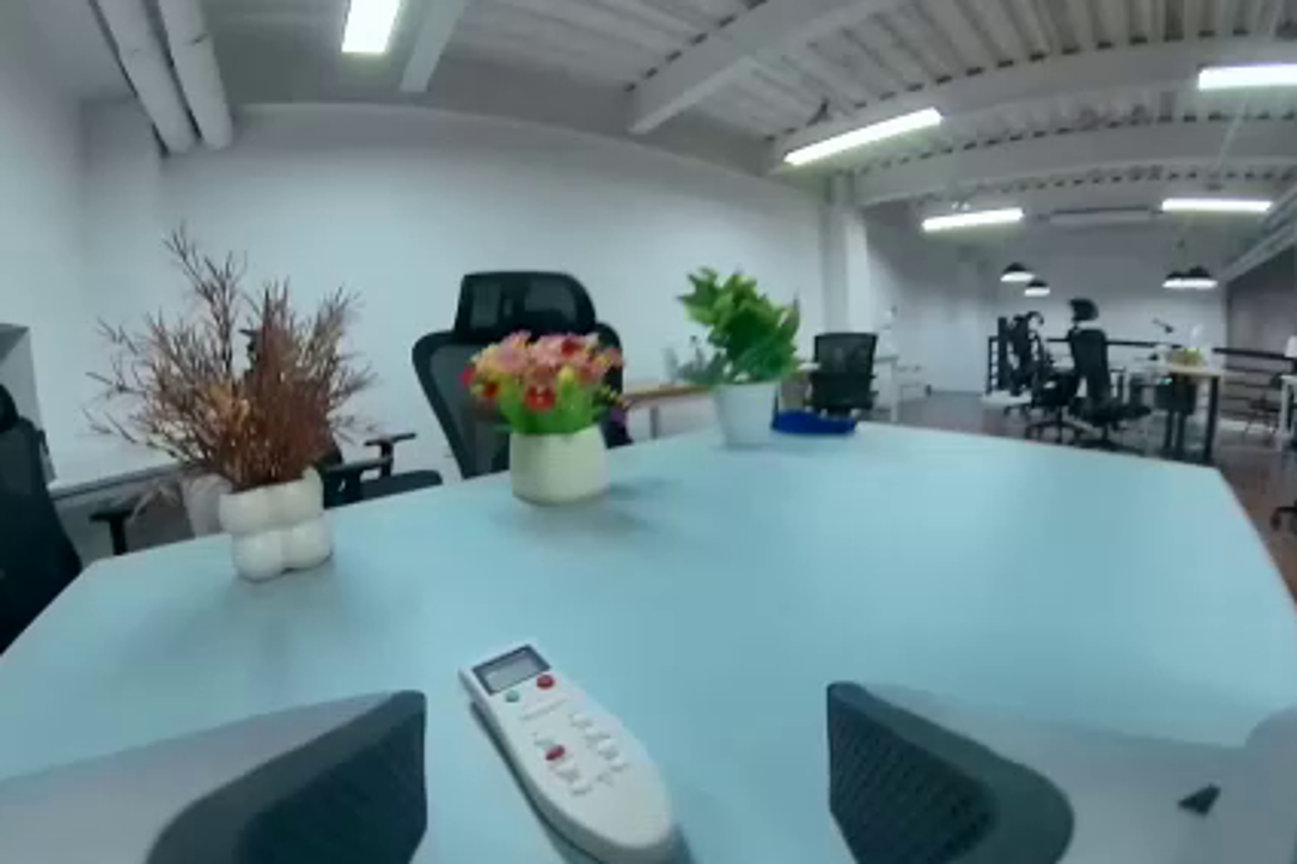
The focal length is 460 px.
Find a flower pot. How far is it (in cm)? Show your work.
Location: (556, 468)
Opposite edges: (510, 472), (604, 461)
Size in the image = sqrt((604 - 510)^2 + (472 - 461)^2) = 95 px
Physical size: about 12.6 cm
Distance = focal length * physical size / size in the image = 460 * 12.6 / 95 = 61.0 cm
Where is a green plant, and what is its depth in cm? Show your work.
Location: (752, 337)
Opposite edges: (740, 273), (740, 380)
Size in the image = 380 - 273 = 107 px
Physical size: about 19.1 cm
Distance = focal length * physical size / size in the image = 460 * 19.1 / 107 = 82.1 cm
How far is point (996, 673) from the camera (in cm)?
21.5
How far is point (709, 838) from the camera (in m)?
0.155
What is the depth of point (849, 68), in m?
3.004
